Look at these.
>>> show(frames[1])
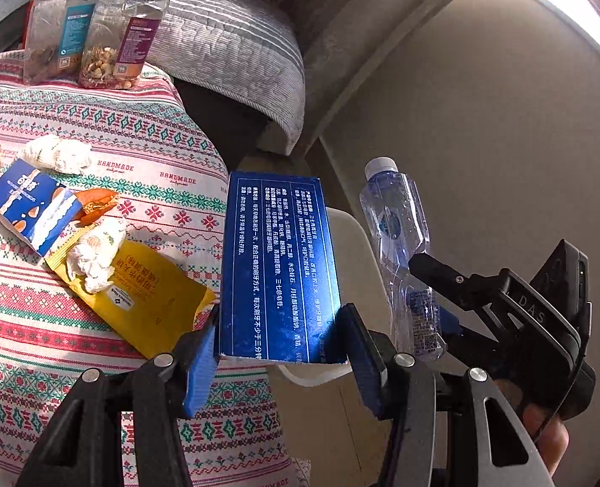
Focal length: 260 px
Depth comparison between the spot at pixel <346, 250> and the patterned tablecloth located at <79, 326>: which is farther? The spot at pixel <346, 250>
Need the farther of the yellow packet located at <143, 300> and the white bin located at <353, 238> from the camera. The white bin
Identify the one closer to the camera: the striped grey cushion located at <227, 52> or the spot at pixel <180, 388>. The spot at pixel <180, 388>
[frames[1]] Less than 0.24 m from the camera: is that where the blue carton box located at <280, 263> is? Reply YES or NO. YES
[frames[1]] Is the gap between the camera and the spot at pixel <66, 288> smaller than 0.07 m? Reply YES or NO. NO
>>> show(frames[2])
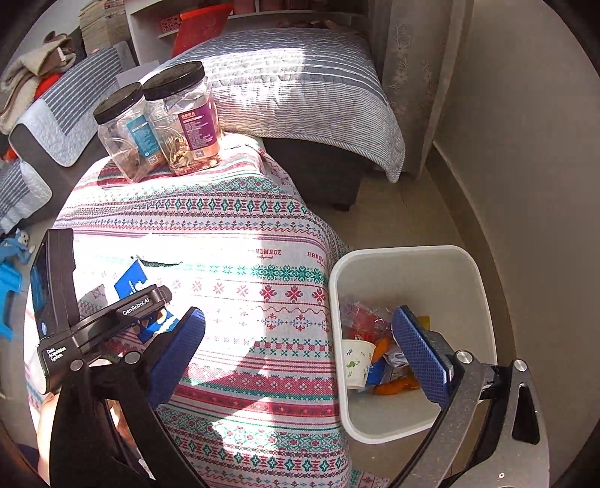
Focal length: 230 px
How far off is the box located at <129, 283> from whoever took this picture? 0.229 m
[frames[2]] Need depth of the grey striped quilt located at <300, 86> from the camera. 0.306 m
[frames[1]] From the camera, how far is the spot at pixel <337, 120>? 0.836 m
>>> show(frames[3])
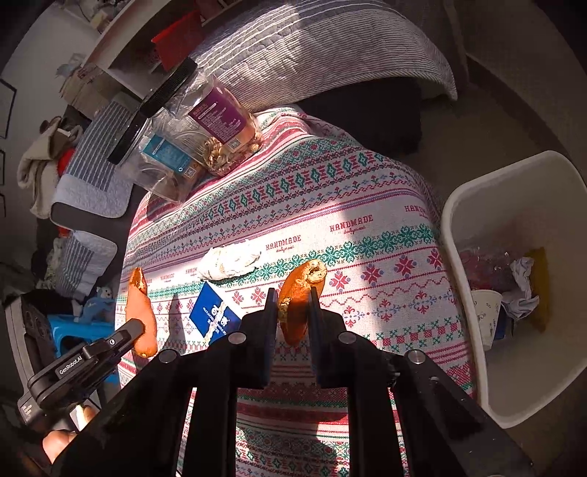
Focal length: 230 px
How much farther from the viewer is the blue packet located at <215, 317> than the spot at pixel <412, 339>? 0.076 m
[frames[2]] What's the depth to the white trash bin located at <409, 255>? 0.273 m
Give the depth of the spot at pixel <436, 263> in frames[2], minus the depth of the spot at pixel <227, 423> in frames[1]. 0.121 m
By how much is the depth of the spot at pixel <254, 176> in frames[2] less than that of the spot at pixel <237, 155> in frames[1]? 0.252 m
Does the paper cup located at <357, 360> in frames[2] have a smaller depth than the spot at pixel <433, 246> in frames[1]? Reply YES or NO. YES
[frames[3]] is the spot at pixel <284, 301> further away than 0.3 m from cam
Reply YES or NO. NO
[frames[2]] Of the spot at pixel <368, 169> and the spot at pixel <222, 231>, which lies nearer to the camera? The spot at pixel <222, 231>
